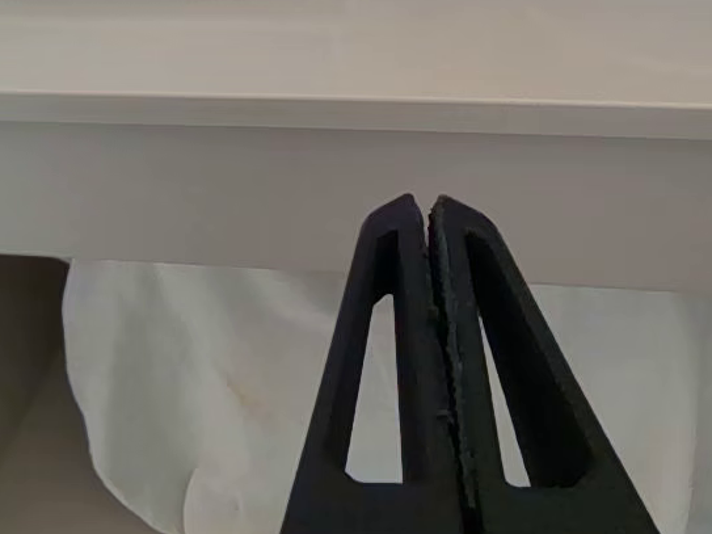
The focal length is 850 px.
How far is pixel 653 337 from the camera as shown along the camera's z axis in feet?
1.689

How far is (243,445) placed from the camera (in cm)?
64.6

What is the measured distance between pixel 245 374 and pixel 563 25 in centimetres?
35.6

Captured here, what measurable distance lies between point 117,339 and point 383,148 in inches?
13.20

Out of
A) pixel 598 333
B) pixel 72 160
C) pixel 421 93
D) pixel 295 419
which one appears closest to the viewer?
pixel 421 93

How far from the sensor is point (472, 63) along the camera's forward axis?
12.85 inches

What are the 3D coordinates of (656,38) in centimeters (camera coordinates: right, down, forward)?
(11.7, -9.0, 33.2)

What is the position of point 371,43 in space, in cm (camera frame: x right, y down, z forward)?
(0.6, -9.0, 34.2)

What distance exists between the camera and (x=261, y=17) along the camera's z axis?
361 mm

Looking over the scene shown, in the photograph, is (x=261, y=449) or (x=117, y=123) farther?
(x=261, y=449)

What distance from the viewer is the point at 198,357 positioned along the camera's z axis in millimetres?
605

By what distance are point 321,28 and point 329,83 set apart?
0.136 ft

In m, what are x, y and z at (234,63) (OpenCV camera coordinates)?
(-0.049, -0.081, 0.338)

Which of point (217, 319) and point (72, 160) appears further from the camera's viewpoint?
point (217, 319)

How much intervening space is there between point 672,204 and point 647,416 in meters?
0.259

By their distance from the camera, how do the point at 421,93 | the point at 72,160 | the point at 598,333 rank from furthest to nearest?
the point at 598,333 > the point at 72,160 > the point at 421,93

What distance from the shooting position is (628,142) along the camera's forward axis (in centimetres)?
31.4

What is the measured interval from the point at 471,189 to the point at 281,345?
0.276 m

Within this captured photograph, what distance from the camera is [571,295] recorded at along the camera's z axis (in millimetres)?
510

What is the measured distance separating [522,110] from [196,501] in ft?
1.635

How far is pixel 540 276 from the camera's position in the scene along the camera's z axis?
369mm

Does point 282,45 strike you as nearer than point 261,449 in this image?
Yes

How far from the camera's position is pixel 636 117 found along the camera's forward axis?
303 mm
